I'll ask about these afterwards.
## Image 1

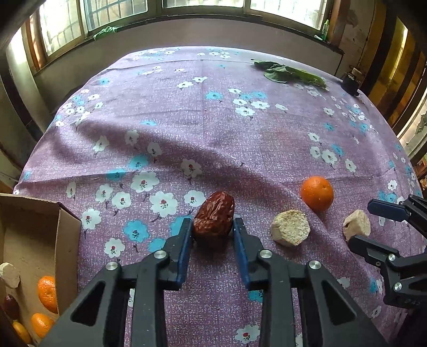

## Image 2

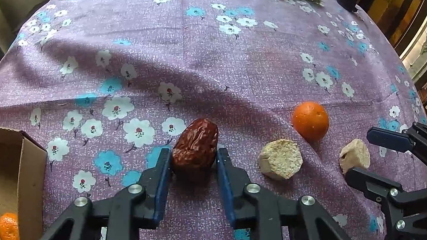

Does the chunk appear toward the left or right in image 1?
right
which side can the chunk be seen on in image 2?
right
